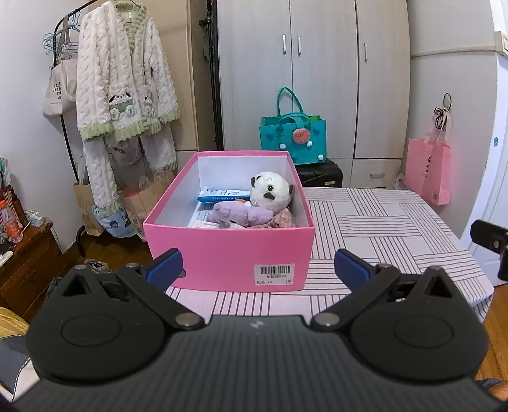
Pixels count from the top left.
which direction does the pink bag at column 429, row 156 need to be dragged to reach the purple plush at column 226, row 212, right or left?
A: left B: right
A
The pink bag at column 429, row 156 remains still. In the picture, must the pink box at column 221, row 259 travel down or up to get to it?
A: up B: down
A
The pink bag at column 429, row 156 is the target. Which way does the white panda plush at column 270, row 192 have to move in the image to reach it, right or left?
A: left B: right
B
